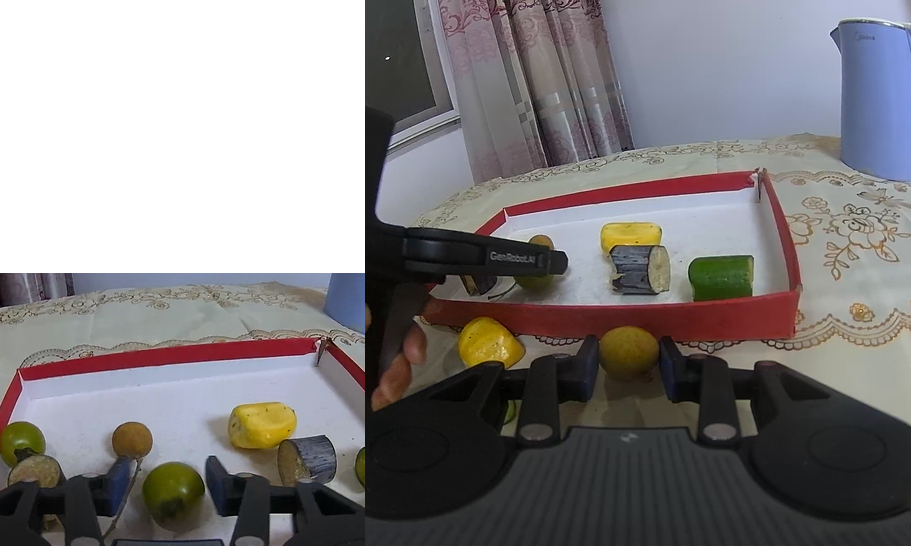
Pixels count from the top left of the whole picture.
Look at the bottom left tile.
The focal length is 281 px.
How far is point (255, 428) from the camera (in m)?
0.176
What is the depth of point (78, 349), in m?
0.321
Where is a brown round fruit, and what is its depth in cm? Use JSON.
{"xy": [131, 439], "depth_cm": 17.9}
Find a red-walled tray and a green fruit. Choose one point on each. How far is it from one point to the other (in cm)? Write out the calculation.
Red-walled tray: at (163, 353), depth ≈ 25.0 cm
Green fruit: at (173, 489), depth ≈ 12.7 cm
Gap across the image ≈ 8.3 cm
Depth gap = 25.0 − 12.7 = 12.3 cm
Total distance = √(gap across the image² + depth gap²) = √(8.3² + 12.3²) = 14.8 cm
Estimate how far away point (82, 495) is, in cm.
8.3
